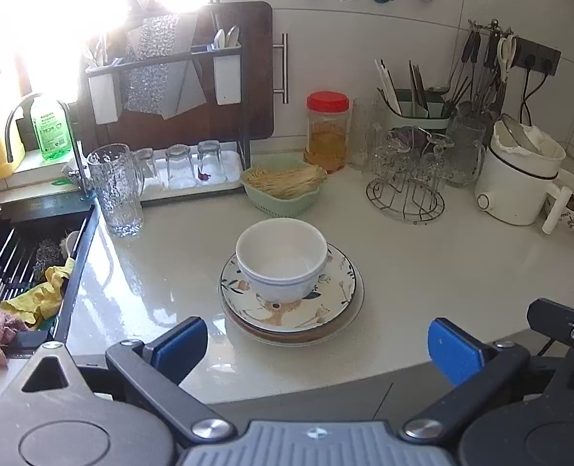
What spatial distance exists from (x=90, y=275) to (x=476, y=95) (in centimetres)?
94.1

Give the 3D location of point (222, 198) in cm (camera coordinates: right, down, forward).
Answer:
(-12.9, -6.9, 71.3)

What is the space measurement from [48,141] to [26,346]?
1.800 feet

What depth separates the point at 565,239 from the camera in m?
0.634

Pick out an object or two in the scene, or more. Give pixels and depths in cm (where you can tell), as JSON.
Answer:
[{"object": "white kettle", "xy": [518, 175], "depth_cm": 60.2}, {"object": "tabletop", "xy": [415, 320], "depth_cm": 48.9}, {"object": "stacked bowls", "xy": [281, 259], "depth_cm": 53.0}, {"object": "wire glass rack", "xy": [409, 186]}, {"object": "green basket", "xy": [282, 188], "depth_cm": 64.2}, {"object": "tall glass", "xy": [117, 188]}]

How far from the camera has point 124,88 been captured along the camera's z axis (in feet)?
1.798

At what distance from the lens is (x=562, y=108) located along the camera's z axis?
2.969 feet

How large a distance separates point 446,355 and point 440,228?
59.4 cm

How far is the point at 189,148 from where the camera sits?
70.2cm

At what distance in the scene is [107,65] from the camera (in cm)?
51.0

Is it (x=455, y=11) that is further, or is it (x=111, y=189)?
(x=455, y=11)

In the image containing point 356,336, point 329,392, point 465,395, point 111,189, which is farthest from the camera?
point 111,189

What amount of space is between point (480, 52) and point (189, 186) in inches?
29.32

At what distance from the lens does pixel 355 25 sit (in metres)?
0.693

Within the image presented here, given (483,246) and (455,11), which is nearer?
(483,246)

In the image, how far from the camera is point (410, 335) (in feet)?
1.541

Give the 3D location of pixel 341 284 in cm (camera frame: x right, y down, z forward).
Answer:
(7.6, 7.2, 49.7)

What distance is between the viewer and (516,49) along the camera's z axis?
2.263ft
